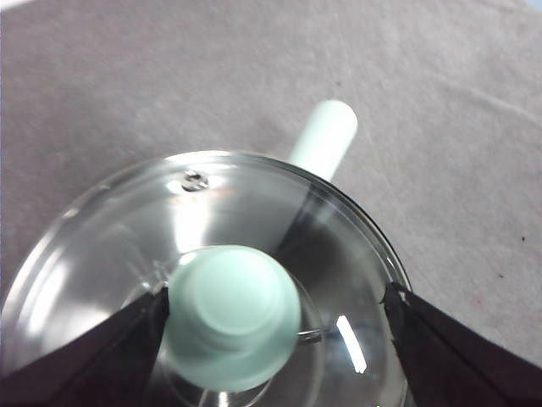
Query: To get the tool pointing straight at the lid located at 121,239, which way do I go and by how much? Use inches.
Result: left: 2.6, up: 0.0
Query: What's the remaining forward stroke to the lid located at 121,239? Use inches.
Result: 1.6
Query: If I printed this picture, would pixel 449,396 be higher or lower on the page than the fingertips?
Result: lower
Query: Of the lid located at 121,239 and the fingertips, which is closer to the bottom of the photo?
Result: the fingertips
